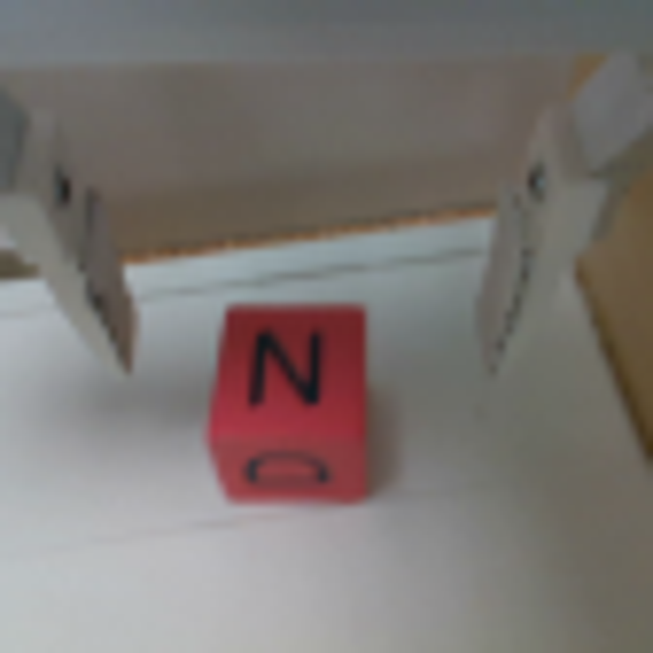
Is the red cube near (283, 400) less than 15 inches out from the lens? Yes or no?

Yes.

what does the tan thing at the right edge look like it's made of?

Maybe wood or cardboard, too blurry to be sure

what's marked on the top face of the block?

A black letter N

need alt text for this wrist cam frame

A red lettered block sits on a white surface between two open gripper fingers.

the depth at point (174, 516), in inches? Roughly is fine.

9

